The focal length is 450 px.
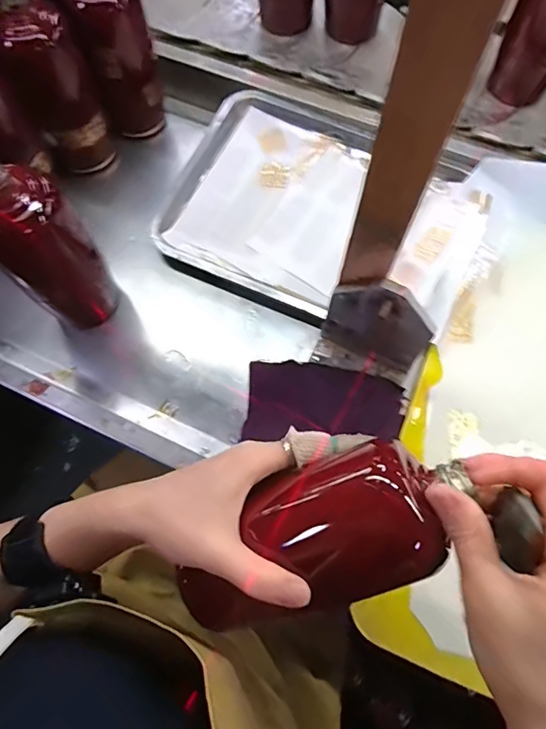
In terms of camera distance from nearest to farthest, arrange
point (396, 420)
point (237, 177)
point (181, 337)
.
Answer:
point (396, 420), point (181, 337), point (237, 177)

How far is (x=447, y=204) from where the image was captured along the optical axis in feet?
1.71

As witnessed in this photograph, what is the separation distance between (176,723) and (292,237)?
455 millimetres

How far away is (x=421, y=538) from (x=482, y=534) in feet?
0.11

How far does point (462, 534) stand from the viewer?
231 millimetres

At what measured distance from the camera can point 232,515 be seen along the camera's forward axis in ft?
0.88

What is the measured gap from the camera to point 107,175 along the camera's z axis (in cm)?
59.0

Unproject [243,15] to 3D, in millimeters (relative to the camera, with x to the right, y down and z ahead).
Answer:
(-44, -511, 657)

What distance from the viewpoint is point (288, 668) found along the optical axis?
460 mm

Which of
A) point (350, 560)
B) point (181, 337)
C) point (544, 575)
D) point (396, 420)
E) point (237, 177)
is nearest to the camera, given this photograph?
point (544, 575)

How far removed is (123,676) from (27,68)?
0.54 meters

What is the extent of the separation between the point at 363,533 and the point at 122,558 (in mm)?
314

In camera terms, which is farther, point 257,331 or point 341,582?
point 257,331

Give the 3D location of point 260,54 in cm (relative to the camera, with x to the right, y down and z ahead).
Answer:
(-1.6, -41.2, 59.4)

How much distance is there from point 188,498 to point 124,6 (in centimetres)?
52.0

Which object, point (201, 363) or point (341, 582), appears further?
point (201, 363)

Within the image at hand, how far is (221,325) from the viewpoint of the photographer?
1.649 feet

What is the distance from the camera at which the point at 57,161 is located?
52.6cm

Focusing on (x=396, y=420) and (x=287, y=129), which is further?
(x=287, y=129)

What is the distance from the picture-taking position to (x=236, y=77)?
59.2 centimetres

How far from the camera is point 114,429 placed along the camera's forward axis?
0.45 m

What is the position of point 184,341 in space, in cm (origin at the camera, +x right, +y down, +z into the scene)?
(-9.8, -2.6, 49.6)

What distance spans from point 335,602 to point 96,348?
0.36 m
